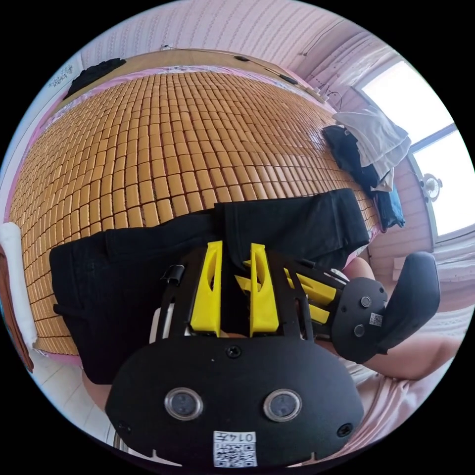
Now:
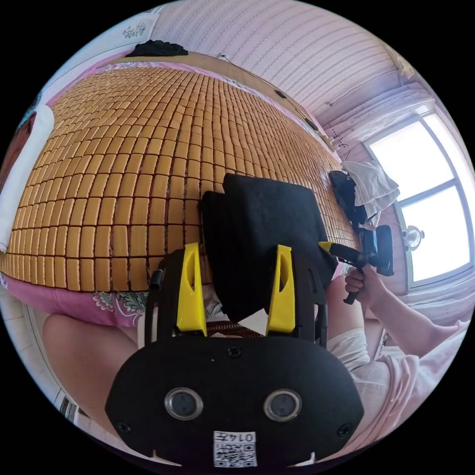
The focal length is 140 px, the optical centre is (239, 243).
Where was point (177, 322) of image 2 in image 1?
on the gripper
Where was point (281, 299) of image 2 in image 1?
moved
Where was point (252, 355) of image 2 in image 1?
on the gripper
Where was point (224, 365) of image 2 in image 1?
on the gripper
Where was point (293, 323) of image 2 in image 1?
on the gripper
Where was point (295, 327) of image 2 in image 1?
on the gripper
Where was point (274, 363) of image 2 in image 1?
on the gripper
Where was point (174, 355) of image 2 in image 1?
on the gripper
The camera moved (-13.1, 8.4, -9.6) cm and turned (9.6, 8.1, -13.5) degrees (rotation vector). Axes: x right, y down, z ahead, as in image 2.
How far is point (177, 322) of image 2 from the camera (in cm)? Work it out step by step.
Match in image 1: it moves with the camera, so can't triangulate
Estimated depth ≈ 6.1 cm
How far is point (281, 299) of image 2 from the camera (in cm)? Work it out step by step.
Match in image 1: it moved, so can't triangulate
Estimated depth ≈ 7.3 cm
